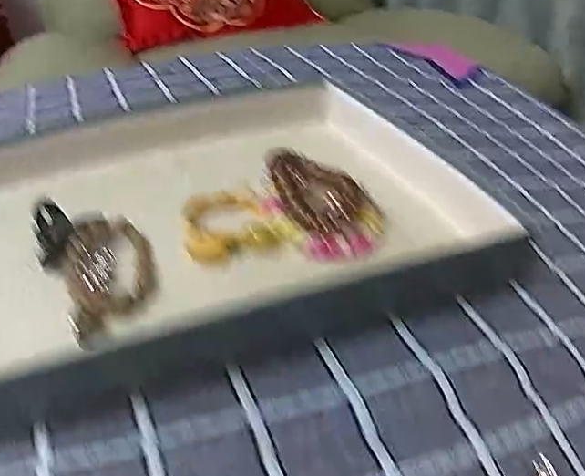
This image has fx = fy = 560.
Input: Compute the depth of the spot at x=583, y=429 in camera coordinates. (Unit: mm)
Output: approx. 206 mm
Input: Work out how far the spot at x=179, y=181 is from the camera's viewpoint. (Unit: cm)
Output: approx. 33.9 cm
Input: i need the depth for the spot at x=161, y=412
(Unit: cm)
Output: approx. 19.7 cm
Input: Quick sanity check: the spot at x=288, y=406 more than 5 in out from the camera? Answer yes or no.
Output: yes
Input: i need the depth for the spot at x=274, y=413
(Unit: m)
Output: approx. 0.201 m
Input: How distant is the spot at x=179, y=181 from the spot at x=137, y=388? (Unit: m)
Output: approx. 0.169 m
